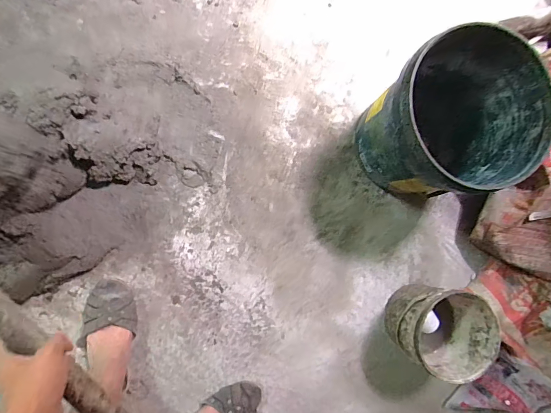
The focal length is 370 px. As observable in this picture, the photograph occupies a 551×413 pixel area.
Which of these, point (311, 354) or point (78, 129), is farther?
point (311, 354)

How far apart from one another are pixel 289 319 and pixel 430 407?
0.446 metres

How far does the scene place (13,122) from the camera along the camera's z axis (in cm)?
69.3

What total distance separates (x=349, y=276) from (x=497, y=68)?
57.7cm

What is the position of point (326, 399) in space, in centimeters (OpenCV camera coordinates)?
(13.2, 49.6, 92.0)

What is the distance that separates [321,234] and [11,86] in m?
0.745

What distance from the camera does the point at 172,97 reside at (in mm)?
886

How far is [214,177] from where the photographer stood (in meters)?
0.905

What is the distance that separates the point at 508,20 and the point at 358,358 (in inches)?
40.18

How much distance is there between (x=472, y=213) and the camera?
993mm

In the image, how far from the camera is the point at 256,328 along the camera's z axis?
899 mm

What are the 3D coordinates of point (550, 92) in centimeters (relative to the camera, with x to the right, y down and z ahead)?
(53.1, -22.0, 70.9)

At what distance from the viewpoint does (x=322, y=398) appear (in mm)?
920

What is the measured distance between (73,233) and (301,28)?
0.753 meters

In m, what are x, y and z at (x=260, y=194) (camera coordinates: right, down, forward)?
(-0.037, -0.029, 0.918)

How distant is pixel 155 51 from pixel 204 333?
69.5 cm

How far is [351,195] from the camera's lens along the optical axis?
37.63 inches

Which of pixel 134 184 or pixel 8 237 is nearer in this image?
pixel 8 237

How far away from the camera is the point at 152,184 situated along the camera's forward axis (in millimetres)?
878

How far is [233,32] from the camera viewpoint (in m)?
0.939

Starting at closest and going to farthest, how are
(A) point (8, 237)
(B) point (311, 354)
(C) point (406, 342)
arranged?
1. (A) point (8, 237)
2. (C) point (406, 342)
3. (B) point (311, 354)

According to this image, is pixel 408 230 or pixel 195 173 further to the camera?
pixel 408 230

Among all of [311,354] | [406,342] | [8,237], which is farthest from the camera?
[311,354]
